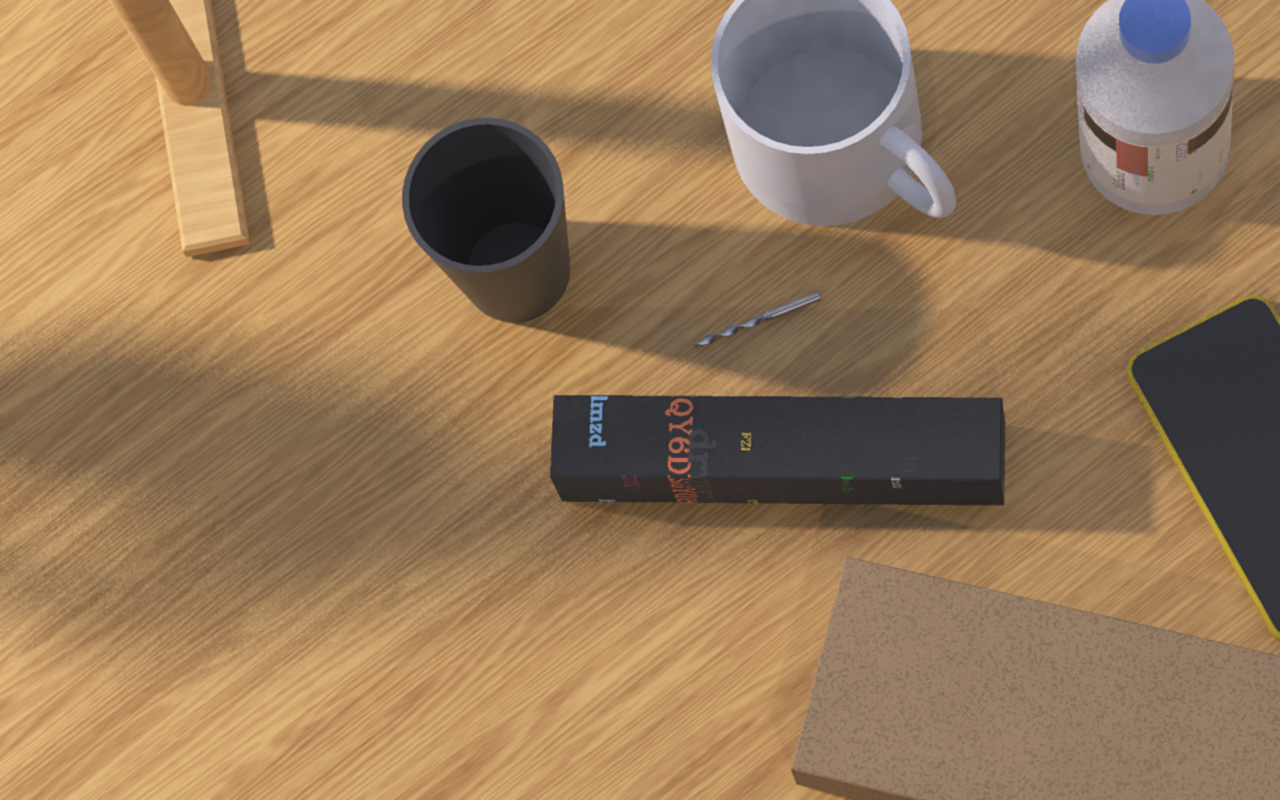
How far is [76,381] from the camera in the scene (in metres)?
2.059

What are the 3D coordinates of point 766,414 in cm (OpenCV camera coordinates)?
(5.5, 0.6, 197.2)

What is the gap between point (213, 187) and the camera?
2.065m

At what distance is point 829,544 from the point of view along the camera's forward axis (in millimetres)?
1998

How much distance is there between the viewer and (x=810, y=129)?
80.67 inches

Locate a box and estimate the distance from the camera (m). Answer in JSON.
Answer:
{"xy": [779, 449], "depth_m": 1.967}

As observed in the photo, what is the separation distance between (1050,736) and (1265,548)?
0.432 feet

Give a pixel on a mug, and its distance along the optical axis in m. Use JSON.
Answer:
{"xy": [824, 101], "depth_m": 2.052}

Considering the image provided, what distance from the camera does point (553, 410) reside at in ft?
6.508

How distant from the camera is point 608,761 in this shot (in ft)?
6.503

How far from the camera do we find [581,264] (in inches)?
80.61

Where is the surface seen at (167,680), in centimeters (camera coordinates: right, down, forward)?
(-21.1, 12.5, 201.5)

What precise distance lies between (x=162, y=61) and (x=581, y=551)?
0.289m

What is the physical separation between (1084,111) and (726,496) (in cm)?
23.2

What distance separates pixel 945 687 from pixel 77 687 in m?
0.391

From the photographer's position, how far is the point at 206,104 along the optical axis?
207.6 cm

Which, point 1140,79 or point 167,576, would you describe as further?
point 167,576

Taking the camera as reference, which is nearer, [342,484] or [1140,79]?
[1140,79]
